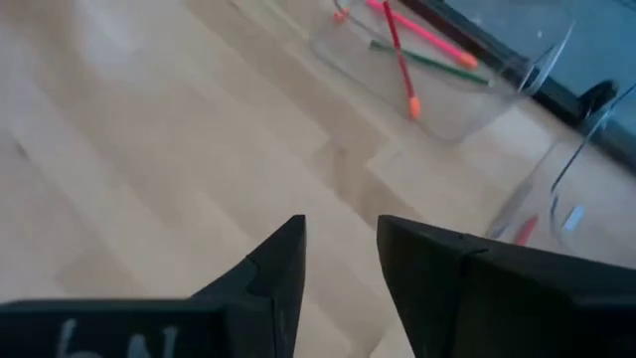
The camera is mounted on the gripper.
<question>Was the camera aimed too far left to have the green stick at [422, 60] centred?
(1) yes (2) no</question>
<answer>1</answer>
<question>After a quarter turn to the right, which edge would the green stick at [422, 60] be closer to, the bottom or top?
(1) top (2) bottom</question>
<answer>2</answer>
